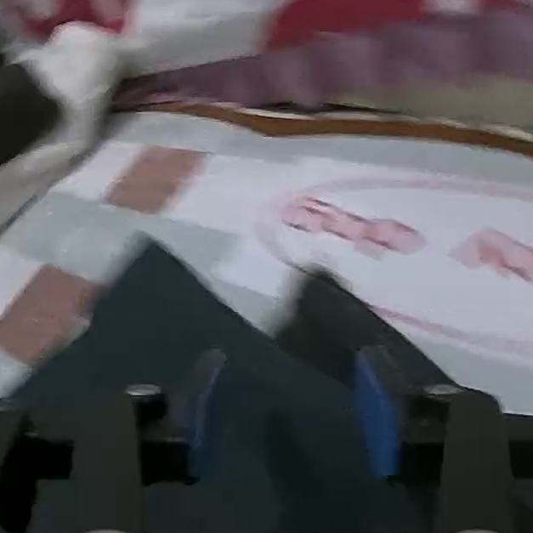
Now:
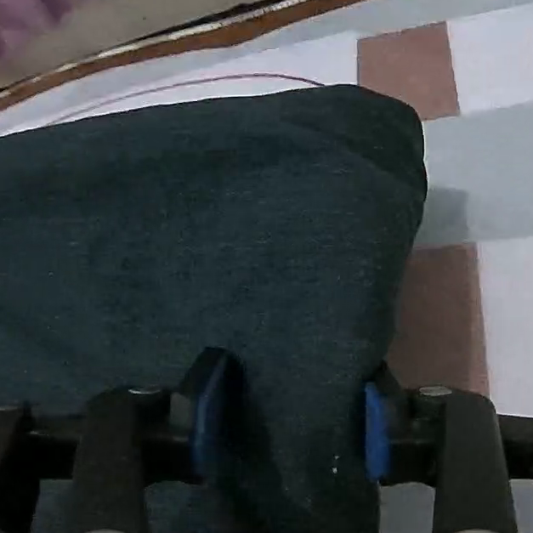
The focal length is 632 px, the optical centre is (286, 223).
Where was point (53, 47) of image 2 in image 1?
[454, 99]
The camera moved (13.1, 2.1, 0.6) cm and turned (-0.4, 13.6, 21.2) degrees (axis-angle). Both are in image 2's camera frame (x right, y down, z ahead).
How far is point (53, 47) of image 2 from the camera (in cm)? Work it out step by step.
Match in image 1: (454, 99)
Lens distortion: too large to triangulate
Estimated depth: about 37.8 cm
